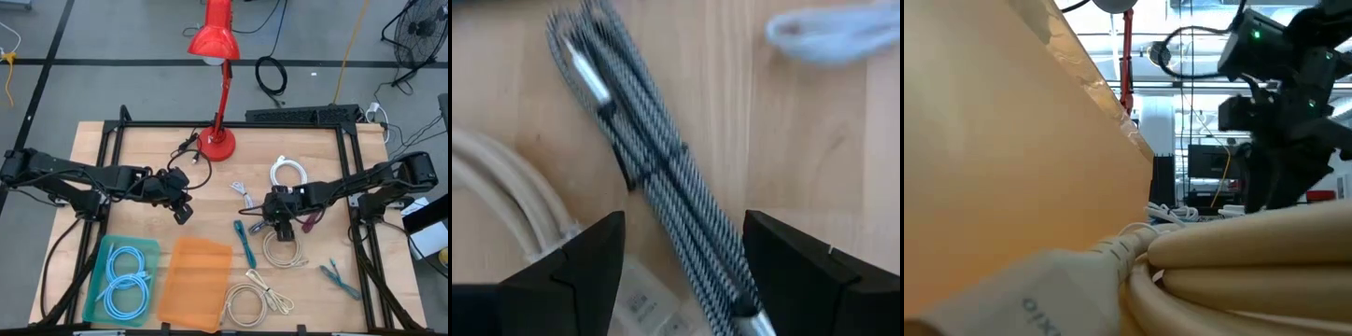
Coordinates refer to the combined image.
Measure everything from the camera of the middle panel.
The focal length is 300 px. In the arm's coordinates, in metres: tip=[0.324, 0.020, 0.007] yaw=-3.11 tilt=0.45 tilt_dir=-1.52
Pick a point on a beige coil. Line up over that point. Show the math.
Beige coil: pixel (455, 177)
Where the gripper would land: (681, 221)
Error right in the image ≈ -0.081 m
Error up in the image ≈ 0.016 m
Image right, in the arm's axes = (cos(yaw), sin(yaw)) = (cos(-3.11), sin(-3.11)) = (-1.000, -0.032)
Image up, in the arm's axes = (-sin(yaw), cos(yaw)) = (0.032, -1.000)
Move = error right × image right + error up × image up = -0.081 × (-1.000, -0.032) + 0.016 × (0.032, -1.000) = (0.082, -0.013) m
New position = tip + move = (0.324, 0.020) + (0.082, -0.013) = (0.406, 0.007) m
Distance to move = √(0.082² + (-0.013)²) = 0.083 m
Already lined up (within 0.02 m)? 0.083 ≥ 0.02, so no
